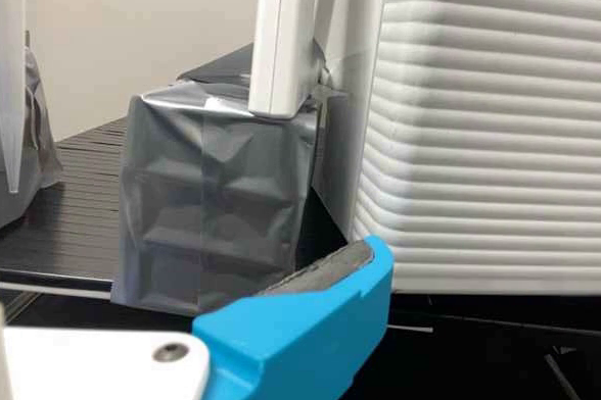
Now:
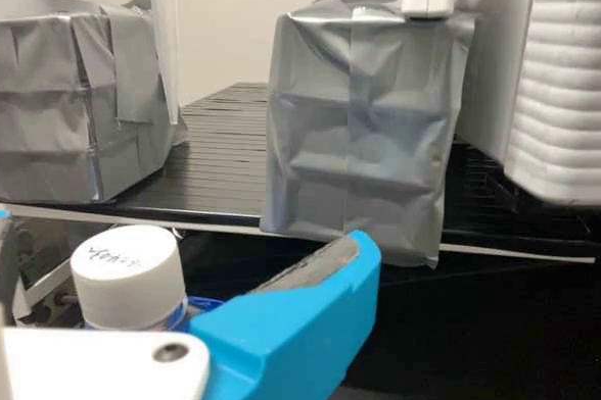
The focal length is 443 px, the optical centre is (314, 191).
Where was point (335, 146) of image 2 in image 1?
[189, 223]
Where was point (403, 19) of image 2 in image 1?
[252, 115]
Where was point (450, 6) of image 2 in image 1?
[291, 111]
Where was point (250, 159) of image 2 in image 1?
hidden
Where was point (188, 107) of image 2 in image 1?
[76, 139]
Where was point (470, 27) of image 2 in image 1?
[312, 127]
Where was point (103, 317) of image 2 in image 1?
out of view
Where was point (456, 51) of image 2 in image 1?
[300, 147]
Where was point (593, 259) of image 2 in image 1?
[431, 329]
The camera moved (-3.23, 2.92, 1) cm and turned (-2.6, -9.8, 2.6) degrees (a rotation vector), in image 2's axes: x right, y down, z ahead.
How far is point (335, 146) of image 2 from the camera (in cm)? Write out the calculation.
Same point in image 1: (189, 223)
Lens distortion: small
Without the rotation = (189, 223) rotated by (2.6, 9.8, -2.6) degrees = (269, 206)
Parallax in x = 269 − 335 = -66 px
Pixels from centre = 269 − 314 = -45 px
Depth = (focal length × move right − pixels from centre × move ahead) / parallax = (443 × (-3.23) − (-45) × 1) / (-66) = (-1430.89 − (-45)) / (-66) = -1385.89 / (-66) = 21.0 cm
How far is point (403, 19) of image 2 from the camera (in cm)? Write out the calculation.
Same point in image 1: (252, 115)
Lens distortion: small
Without the rotation = (252, 115) rotated by (2.6, 9.8, -2.6) degrees = (324, 96)
Parallax in x = 324 − 403 = -79 px
Pixels from centre = 324 − 314 = 10 px
Depth = (focal length × move right − pixels from centre × move ahead) / parallax = (443 × (-3.23) − 10 × 1) / (-79) = (-1430.89 − 10) / (-79) = -1440.89 / (-79) = 18.2 cm
